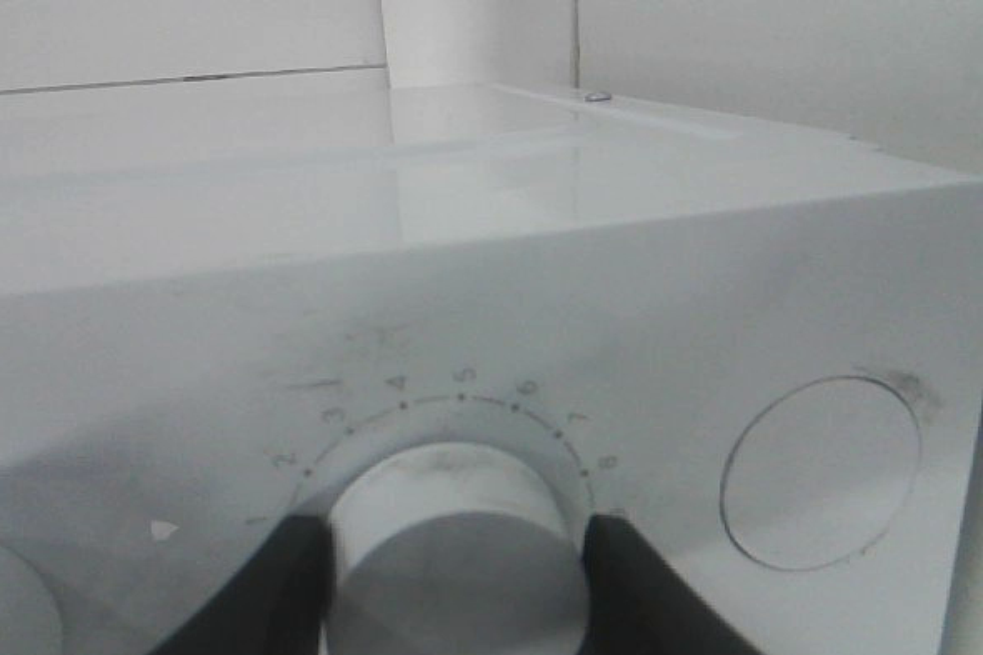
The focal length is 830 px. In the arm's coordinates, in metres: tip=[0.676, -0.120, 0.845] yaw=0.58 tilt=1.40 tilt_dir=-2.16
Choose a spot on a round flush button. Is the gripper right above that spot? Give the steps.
Round flush button: pixel (820, 472)
Going straight down, the gripper lands at: (706, 544)
Offset right in the picture ≈ -0.006 m (measured in the arm's xy plane; from this camera angle, the point appears right of the landing spot)
Offset up in the picture ≈ 0.006 m
Picture right, in the arm's axes = (cos(yaw), sin(yaw)) = (cos(0.58), sin(0.58)) = (0.836, 0.548)
Picture up, in the arm's axes = (-sin(yaw), cos(yaw)) = (-0.548, 0.836)
Move = offset right × picture right + offset up × picture up = -0.006 × (0.836, 0.548) + 0.006 × (-0.548, 0.836) = (-0.008, 0.002) m
New position = tip + move = (0.676, -0.120) + (-0.008, 0.002) = (0.668, -0.118) m
Distance to move = √((-0.008)² + 0.002²) = 0.008 m
Lined up (within 0.02 m)? 0.008 < 0.02, so yes
